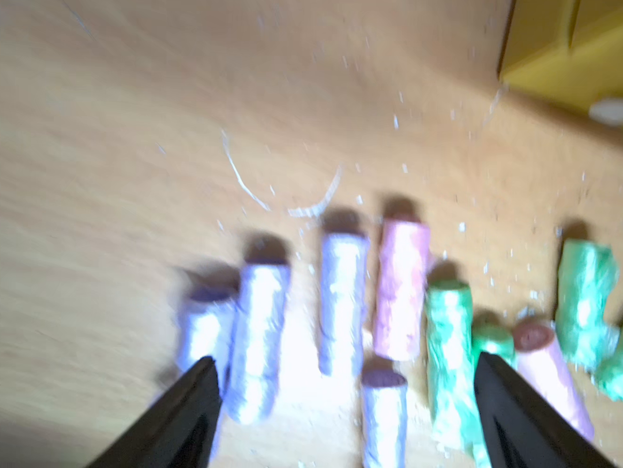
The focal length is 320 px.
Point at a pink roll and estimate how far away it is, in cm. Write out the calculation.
Position in the image: (405, 235)
Endpoints: (394, 360), (406, 220)
Size in pixels = √((406 - 394)² + (360 - 220)²) = 141 px
True size ≈ 10.3 cm
Depth = focal length · true size / size in pixels = 320 · 10.3 / 141 = 23.4 cm
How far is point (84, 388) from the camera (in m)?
0.23
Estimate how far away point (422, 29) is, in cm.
27.9
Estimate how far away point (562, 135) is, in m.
0.31
